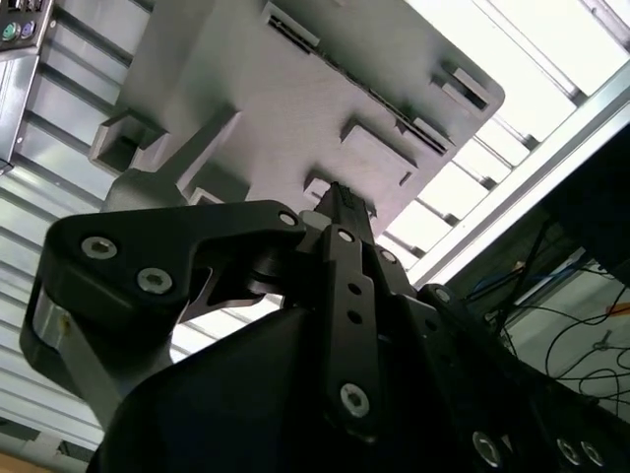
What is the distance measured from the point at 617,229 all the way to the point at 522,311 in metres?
0.428

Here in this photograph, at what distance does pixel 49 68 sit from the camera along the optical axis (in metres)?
0.267

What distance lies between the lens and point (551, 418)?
0.249ft

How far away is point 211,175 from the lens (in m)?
0.291

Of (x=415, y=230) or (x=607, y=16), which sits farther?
(x=415, y=230)

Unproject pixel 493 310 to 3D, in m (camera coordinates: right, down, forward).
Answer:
(0.650, 0.277, 1.400)

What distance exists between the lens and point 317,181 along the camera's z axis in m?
0.284

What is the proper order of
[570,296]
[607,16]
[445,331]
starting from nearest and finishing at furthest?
1. [445,331]
2. [607,16]
3. [570,296]

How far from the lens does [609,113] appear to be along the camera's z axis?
0.871ft

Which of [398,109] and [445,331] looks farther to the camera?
[398,109]

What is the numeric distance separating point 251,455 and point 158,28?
26.6 centimetres

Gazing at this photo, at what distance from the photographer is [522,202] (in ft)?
0.992

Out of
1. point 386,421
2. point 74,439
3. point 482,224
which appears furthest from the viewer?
point 74,439

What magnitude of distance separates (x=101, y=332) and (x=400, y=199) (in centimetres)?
25.6

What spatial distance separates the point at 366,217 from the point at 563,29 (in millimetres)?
202

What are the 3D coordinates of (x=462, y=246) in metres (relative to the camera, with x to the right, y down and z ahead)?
(0.125, 0.011, 0.328)

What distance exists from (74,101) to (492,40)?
289 mm

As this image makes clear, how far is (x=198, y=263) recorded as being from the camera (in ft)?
0.304

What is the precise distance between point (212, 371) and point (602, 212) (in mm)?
1206

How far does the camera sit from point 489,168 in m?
0.290

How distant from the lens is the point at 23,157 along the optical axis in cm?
30.2

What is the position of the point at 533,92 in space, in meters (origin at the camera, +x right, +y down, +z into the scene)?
(0.148, -0.096, 0.260)

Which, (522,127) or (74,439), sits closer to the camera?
(522,127)
